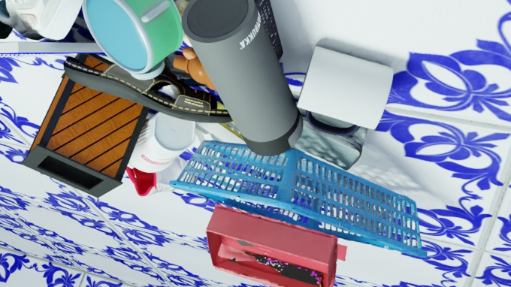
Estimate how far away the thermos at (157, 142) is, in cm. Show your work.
Edges: (168, 115), (146, 172)
Real size across the line of sight: about 10.3 cm
Apparent size = sqrt((168 - 146)^2 + (172 - 115)^2) = 61 px
Focal length: about 690 px
Depth = focal length * real size / apparent size = 690 * 10.3 / 61 = 116.5 cm
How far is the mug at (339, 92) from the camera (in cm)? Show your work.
Edges: (305, 76), (388, 100)
Real size across the line of sight: about 10.6 cm
Apparent size = sqrt((388 - 305)^2 + (100 - 76)^2) = 86 px
Depth = focal length * real size / apparent size = 690 * 10.6 / 86 = 85.0 cm
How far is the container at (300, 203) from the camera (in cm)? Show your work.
Edges: (170, 183), (427, 253)
Real size across the line of sight: about 42.0 cm
Apparent size = sqrt((427 - 170)^2 + (253 - 183)^2) = 266 px
Depth = focal length * real size / apparent size = 690 * 42.0 / 266 = 108.9 cm
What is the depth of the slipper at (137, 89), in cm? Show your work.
Edges: (64, 63), (226, 110)
Real size across the line of sight: about 24.5 cm
Apparent size = sqrt((226 - 64)^2 + (110 - 63)^2) = 169 px
Depth = focal length * real size / apparent size = 690 * 24.5 / 169 = 100.0 cm
